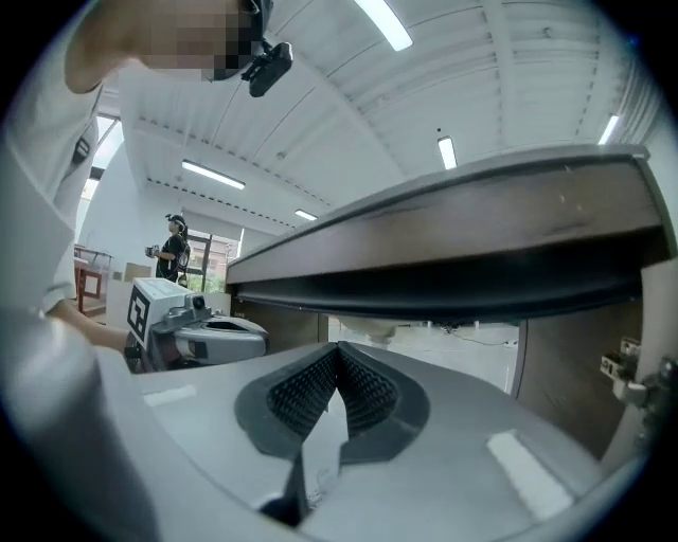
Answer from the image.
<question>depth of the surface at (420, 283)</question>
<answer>Depth: 11.3 cm.</answer>
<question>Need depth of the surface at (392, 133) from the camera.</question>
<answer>188.7 cm or so.</answer>
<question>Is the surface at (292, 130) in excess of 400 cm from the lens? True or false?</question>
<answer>False</answer>
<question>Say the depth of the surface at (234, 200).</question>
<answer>Somewhere near 353.7 cm.</answer>
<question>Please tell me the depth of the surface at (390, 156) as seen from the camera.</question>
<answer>Roughly 221.9 cm from the viewpoint.</answer>
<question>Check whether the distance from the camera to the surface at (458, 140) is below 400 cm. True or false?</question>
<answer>True</answer>
